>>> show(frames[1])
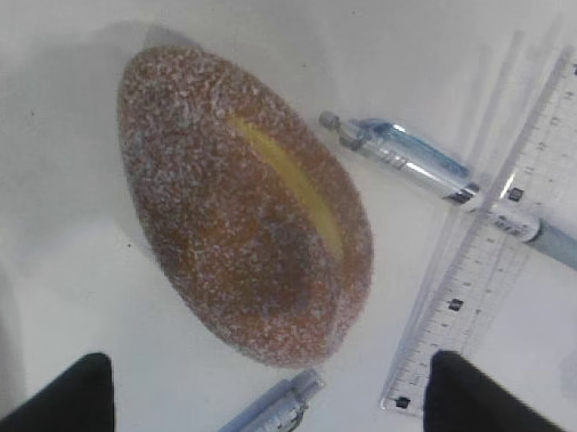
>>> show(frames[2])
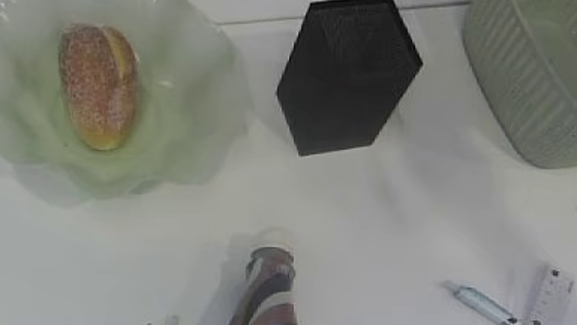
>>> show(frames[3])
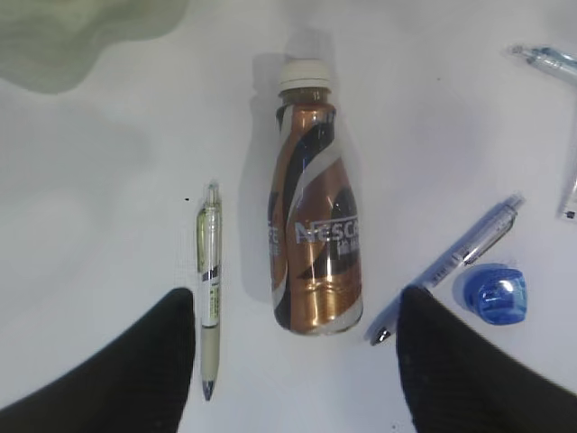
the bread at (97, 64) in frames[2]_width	6 cm
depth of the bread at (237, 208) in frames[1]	14 cm
